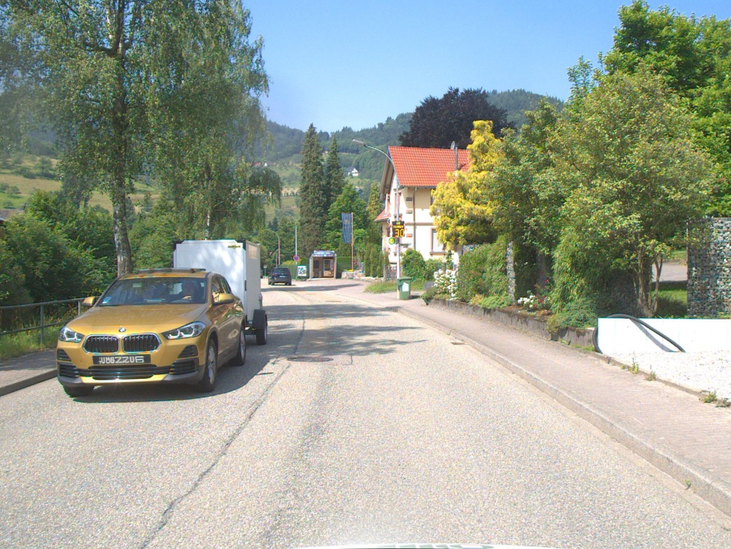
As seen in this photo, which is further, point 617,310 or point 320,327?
point 320,327

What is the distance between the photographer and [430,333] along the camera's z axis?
1805 centimetres

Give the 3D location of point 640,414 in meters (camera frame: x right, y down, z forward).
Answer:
(2.76, 1.34, 7.32)

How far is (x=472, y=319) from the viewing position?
21109mm

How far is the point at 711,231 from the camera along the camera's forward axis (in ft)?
42.7

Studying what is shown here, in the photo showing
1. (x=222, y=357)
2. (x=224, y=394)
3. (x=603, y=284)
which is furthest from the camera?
(x=603, y=284)

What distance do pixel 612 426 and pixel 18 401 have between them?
703 centimetres

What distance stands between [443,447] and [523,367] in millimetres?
4895

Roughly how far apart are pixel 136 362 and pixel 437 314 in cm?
1564

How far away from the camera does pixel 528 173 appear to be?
54.4 feet

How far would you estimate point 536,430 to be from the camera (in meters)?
7.21

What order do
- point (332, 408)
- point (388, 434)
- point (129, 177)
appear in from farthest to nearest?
point (129, 177)
point (332, 408)
point (388, 434)

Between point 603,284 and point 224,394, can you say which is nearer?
point 224,394

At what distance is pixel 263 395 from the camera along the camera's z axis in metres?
9.16

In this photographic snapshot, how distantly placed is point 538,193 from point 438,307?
11.5 metres

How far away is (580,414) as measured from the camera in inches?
319

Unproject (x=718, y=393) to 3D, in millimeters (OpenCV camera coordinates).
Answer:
(3773, 1213, 7750)

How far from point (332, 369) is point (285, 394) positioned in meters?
2.48

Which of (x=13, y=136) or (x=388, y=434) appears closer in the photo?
(x=388, y=434)

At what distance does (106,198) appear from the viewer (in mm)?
20294

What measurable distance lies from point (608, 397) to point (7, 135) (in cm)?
1876

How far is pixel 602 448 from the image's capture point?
21.3ft

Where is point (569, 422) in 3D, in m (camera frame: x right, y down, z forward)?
(2.12, 1.46, 7.61)
